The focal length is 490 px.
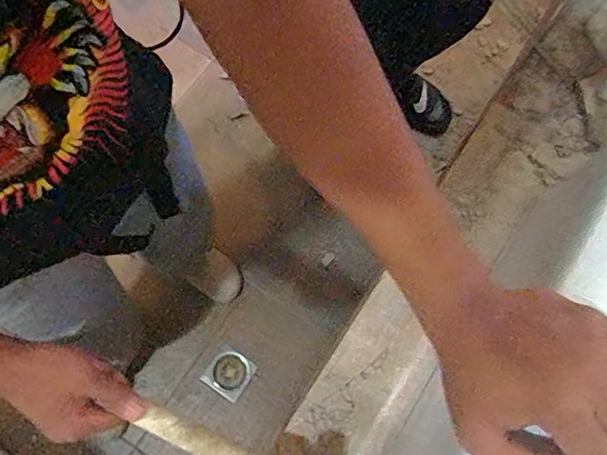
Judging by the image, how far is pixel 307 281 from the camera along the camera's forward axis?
132.7 cm

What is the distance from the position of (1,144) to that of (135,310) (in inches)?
35.76

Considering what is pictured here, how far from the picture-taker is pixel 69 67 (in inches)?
11.90

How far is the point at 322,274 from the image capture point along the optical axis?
132.5 cm

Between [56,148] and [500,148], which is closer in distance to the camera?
[56,148]

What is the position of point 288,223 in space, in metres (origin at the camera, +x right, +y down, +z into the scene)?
(-0.041, -0.010, 1.370)

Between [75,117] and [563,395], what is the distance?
33.8cm

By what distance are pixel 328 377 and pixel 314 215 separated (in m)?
0.94

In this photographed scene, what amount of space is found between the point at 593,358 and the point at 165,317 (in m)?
1.07

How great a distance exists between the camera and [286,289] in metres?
1.33

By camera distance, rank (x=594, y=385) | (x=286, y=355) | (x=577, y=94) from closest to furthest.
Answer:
(x=594, y=385) → (x=577, y=94) → (x=286, y=355)

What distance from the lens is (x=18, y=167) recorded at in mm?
333

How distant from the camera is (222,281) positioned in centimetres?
121.6

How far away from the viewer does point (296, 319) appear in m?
1.29

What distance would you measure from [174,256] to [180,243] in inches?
1.41

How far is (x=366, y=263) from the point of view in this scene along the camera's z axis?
4.259 ft

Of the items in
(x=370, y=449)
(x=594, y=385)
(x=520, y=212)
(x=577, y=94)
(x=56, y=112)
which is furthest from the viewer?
(x=577, y=94)

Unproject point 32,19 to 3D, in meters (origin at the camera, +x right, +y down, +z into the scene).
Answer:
(-0.140, -0.108, 0.253)

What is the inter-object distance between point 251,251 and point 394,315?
954mm

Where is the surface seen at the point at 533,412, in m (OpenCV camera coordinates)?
(0.111, 0.089, 0.236)

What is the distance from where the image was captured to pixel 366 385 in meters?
0.42

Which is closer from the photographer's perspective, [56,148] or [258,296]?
[56,148]

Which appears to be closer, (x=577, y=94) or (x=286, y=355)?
(x=577, y=94)
